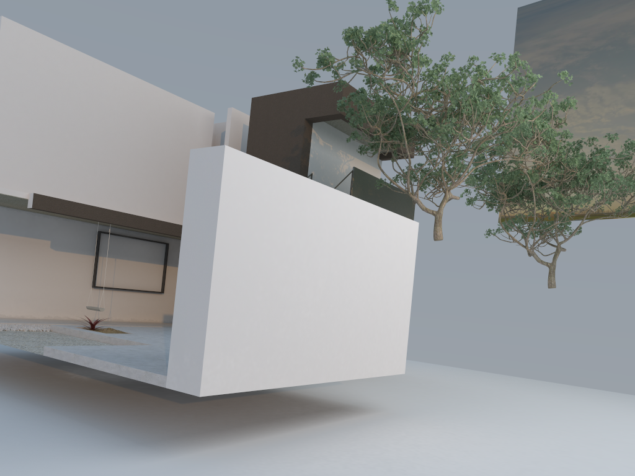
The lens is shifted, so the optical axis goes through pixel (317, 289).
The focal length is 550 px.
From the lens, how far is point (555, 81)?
21.1m

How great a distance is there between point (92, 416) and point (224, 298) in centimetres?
264

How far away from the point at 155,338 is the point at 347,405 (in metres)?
3.38

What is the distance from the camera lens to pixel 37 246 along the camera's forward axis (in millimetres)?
11338

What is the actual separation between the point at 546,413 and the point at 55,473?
8.41 metres

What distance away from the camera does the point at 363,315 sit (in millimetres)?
7346

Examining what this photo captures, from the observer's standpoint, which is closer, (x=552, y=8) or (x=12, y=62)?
(x=12, y=62)

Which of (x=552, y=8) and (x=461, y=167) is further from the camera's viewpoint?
(x=552, y=8)

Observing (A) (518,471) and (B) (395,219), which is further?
(B) (395,219)

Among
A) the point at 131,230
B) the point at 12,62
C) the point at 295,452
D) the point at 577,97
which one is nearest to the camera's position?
the point at 295,452

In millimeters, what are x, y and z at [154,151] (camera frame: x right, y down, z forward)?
(-4019, -3413, 13516)

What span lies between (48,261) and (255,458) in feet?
26.9

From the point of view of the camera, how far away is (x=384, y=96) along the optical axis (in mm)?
10852

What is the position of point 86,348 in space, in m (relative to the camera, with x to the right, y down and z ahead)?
(-2.90, 0.74, 6.88)

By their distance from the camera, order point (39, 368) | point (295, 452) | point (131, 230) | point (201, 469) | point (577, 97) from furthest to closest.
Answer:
point (577, 97) → point (131, 230) → point (39, 368) → point (295, 452) → point (201, 469)

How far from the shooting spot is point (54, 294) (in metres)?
11.7

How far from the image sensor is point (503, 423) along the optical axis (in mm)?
8641

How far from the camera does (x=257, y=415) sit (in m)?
7.45

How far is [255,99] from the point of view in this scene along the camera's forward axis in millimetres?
13507

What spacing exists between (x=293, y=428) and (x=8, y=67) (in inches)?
360

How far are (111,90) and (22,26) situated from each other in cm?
210

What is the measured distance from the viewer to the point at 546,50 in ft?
70.3

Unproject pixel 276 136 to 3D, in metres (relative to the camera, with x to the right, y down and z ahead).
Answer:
(-0.98, -3.64, 13.01)
